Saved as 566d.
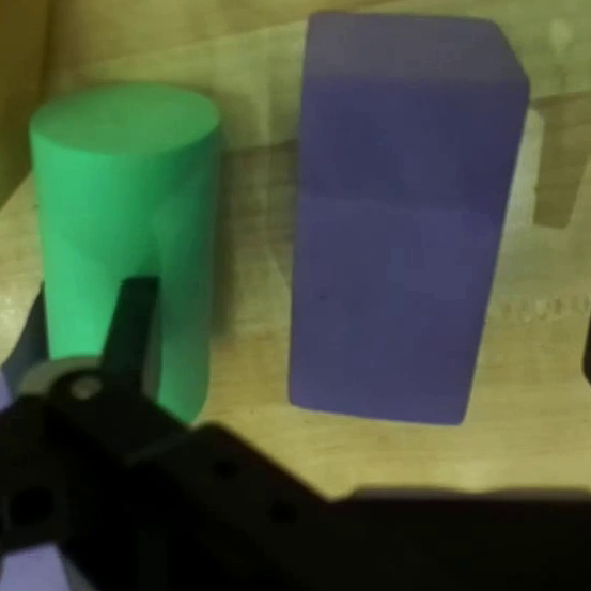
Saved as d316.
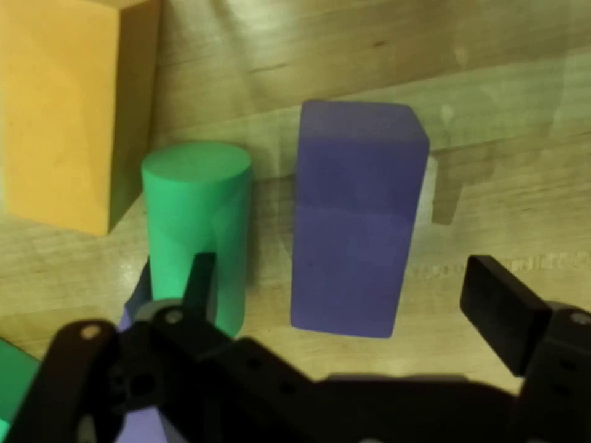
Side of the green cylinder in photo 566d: left.
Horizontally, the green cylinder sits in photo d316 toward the left.
